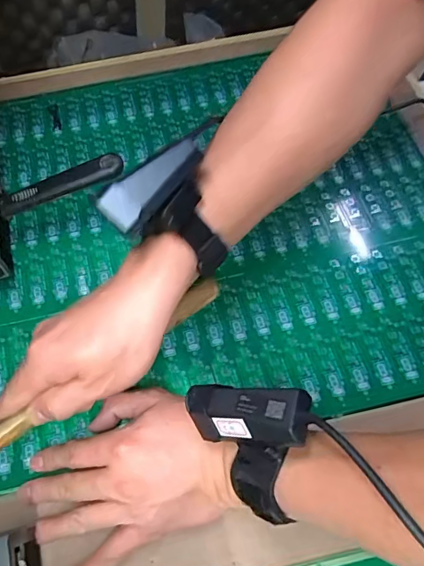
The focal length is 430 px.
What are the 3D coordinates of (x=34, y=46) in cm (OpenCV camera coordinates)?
(-33.0, -43.5, 73.1)

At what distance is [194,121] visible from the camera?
0.504 meters

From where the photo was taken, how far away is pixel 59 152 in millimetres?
468

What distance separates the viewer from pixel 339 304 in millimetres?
431

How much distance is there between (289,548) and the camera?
343 millimetres

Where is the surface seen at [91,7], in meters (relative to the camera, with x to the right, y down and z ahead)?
(-0.216, -0.482, 0.710)

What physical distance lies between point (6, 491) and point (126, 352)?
0.177m

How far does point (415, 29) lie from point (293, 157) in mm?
114

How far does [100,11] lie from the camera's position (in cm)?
72.1

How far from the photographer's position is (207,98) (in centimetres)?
52.3

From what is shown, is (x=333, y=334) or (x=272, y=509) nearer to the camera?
(x=272, y=509)

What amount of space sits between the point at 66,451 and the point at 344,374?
0.814 feet

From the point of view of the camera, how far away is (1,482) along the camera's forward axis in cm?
33.0

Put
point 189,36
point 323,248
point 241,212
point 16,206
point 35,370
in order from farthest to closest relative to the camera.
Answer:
point 189,36, point 323,248, point 16,206, point 241,212, point 35,370

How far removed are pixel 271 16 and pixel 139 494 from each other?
0.863m

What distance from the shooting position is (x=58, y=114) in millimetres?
490

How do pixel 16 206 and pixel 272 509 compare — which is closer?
pixel 272 509

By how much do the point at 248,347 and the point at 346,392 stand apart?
0.296ft

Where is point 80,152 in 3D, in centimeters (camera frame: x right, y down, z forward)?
(-15.6, -15.2, 47.2)

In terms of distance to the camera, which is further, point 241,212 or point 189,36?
point 189,36

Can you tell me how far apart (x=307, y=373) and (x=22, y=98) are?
45.9cm

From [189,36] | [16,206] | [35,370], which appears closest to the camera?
[35,370]

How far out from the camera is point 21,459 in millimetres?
337
